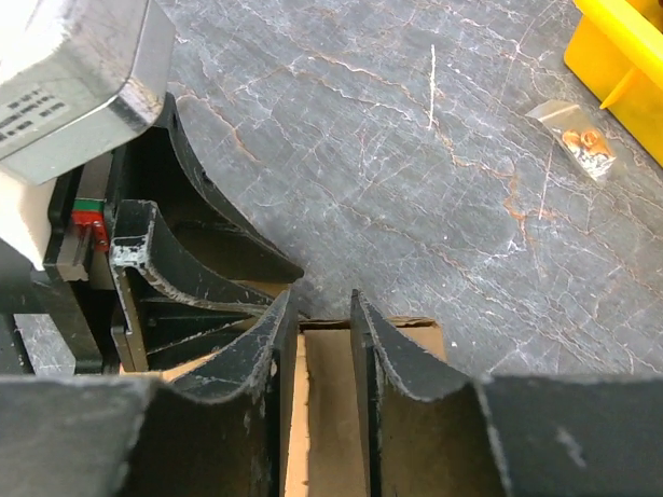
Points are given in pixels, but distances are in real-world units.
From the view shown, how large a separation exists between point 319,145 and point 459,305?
5.35 inches

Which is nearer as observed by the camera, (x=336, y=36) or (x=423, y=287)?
(x=423, y=287)

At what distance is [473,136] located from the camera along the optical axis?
27.2 centimetres

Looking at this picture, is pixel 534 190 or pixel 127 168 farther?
pixel 534 190

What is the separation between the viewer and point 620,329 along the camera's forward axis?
228 mm

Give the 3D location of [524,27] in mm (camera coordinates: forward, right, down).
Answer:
(295, 136, -155)

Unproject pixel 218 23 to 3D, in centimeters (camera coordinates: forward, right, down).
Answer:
(32.2, -8.7, -17.3)

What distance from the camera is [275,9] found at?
321 millimetres

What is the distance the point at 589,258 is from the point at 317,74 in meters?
0.212

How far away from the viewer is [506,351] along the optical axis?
0.230 meters

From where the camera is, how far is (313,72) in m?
0.299

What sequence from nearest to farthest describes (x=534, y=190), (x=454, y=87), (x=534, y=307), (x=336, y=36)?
(x=534, y=307)
(x=534, y=190)
(x=454, y=87)
(x=336, y=36)

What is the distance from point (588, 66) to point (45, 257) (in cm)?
30.4

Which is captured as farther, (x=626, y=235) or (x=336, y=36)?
(x=336, y=36)

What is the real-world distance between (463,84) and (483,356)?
0.179 m

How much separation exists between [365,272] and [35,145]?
0.187m

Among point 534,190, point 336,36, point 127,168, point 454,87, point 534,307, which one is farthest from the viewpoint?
point 336,36

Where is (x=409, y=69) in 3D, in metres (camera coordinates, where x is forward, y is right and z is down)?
(0.293, 0.054, -0.124)

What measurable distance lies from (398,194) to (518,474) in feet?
0.764

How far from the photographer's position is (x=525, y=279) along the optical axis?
24.1 centimetres

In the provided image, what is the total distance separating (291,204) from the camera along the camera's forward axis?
26.9 centimetres

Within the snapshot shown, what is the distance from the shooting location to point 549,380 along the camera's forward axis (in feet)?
0.114

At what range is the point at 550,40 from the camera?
0.289 metres
